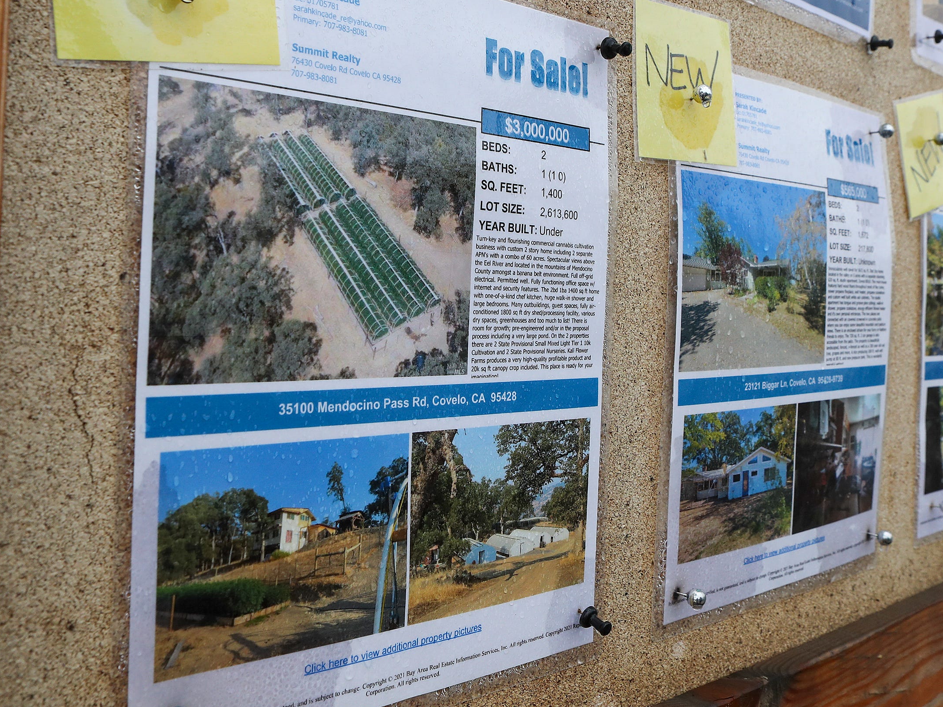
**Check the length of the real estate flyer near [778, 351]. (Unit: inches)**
10.3 in

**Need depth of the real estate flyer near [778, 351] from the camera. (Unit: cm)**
46.7 cm

